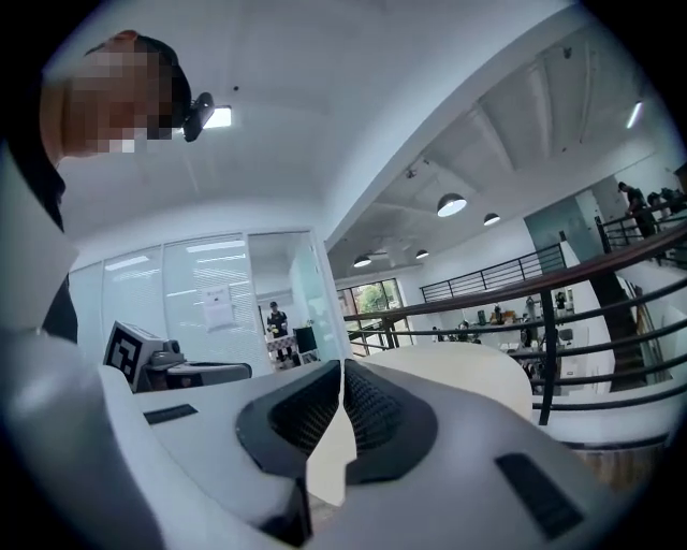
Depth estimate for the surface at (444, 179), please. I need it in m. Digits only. 3.23
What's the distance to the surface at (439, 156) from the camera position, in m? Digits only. 2.54
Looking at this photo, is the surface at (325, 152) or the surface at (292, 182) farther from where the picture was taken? surface at (292, 182)
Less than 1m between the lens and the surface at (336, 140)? no
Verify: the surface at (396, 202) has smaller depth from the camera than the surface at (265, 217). no
